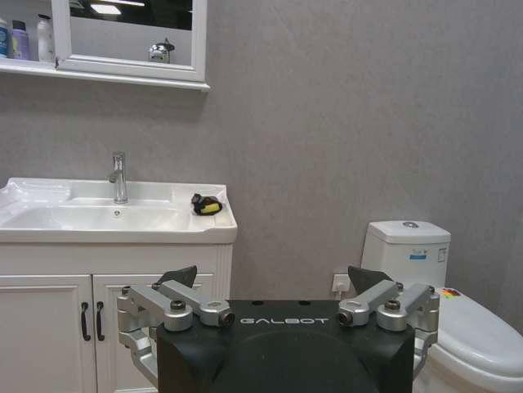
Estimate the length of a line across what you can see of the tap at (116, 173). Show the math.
Real span: about 19.6 cm
Edges: (115, 151), (118, 203)
Span in the image = sqrt((118 - 115)^2 + (203 - 151)^2) = 52 px
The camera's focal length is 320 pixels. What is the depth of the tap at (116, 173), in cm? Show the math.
Distance from the camera = focal length * real span / span in the image = 320 * 19.6 / 52 = 120.6 cm
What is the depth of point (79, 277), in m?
0.866
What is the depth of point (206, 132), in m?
1.285
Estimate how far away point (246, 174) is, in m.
1.356
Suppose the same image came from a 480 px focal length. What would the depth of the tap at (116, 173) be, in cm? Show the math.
Distance from the camera = focal length * real span / span in the image = 480 * 19.6 / 52 = 180.9 cm
